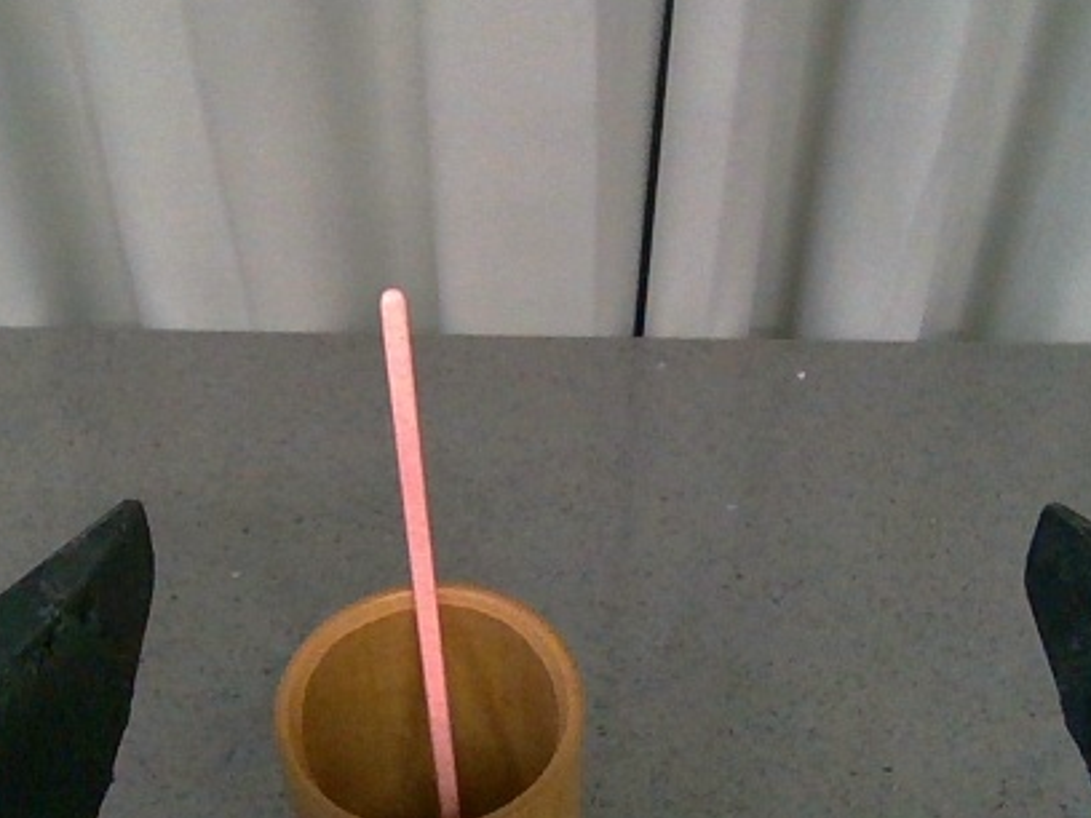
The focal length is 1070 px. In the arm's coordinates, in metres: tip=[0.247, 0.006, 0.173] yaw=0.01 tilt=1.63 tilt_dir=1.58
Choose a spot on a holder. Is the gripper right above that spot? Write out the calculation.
Holder: pixel (418, 760)
Going straight down, the gripper lands: below the image
Gap right in the image ≈ -0.034 m
Gap up in the image ≈ 0.147 m
Image right, in the arm's axes = (cos(yaw), sin(yaw)) = (cos(0.01), sin(0.01)) = (1.000, 0.010)
Image up, in the arm's axes = (-sin(yaw), cos(yaw)) = (-0.010, 1.000)
Move = gap right × image right + gap up × image up = -0.034 × (1.000, 0.010) + 0.147 × (-0.010, 1.000) = (-0.035, 0.147) m
Target = tip + move = (0.247, 0.006) + (-0.035, 0.147) = (0.212, 0.153) m
Length of the move = √((-0.035)² + 0.147²) = 0.151 m
Lined up (within 0.02 m)? 0.151 ≥ 0.02, so no
